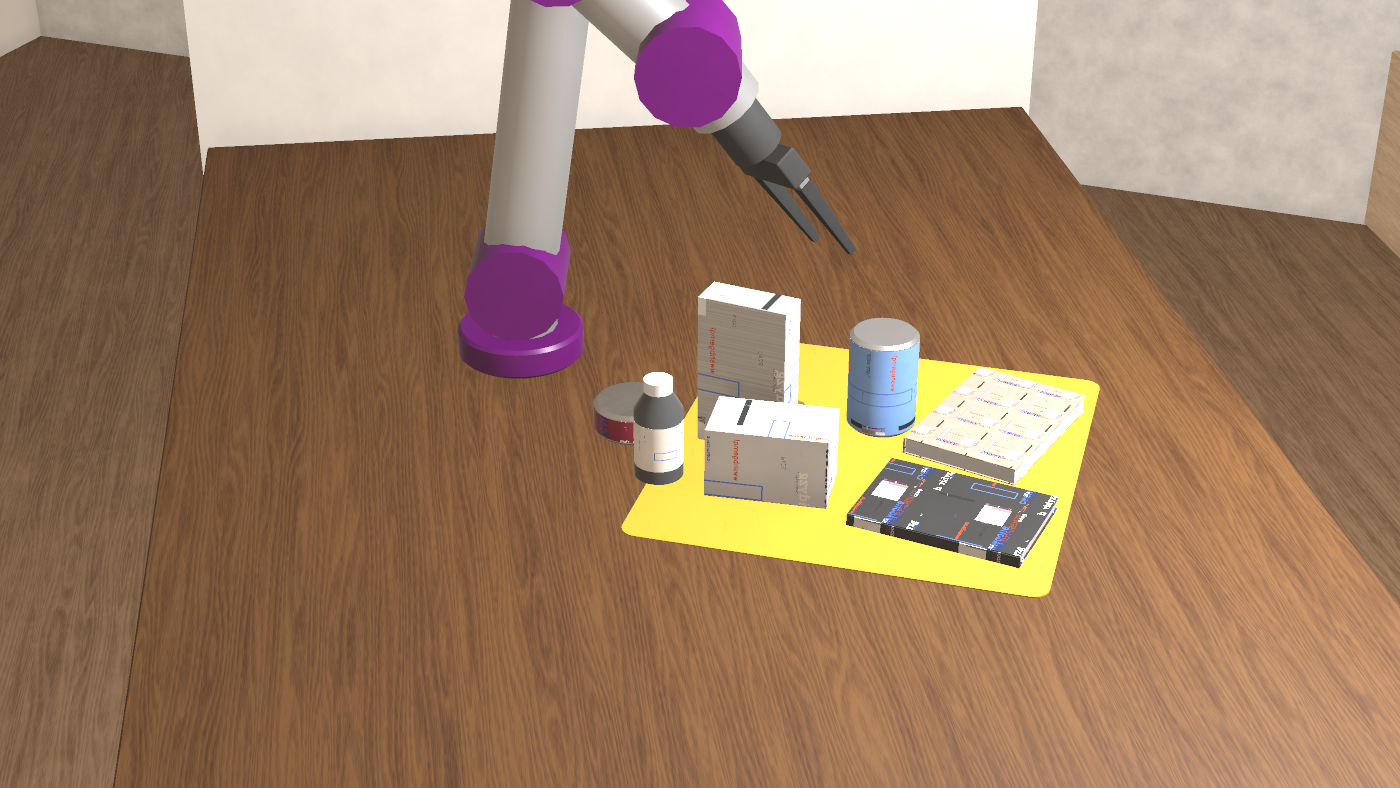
1. depth from camera for the book seen at (995, 425)
Round it.
~2.3m.
2. If I'm looking through this camera, how far away is the bottle seen at (658, 432)? Round it.
~2.2m.
3. Next: the spot at (934, 614) or the spot at (475, 263), which is closer to the camera?
The spot at (934, 614).
4. Find the depth of the can seen at (882, 377). Round it.
~2.3m.
5. Find the depth of the spot at (295, 375). Round it.
~2.4m.
6. In this picture, how far from the camera is the box seen at (746, 347)? Round it.
~2.2m.
7. Could you estimate how far the spot at (1351, 711) is from the camera? Round it.
~1.9m.
8. Where along the depth axis is the spot at (531, 94), counting from the camera? Round it.
~2.3m.
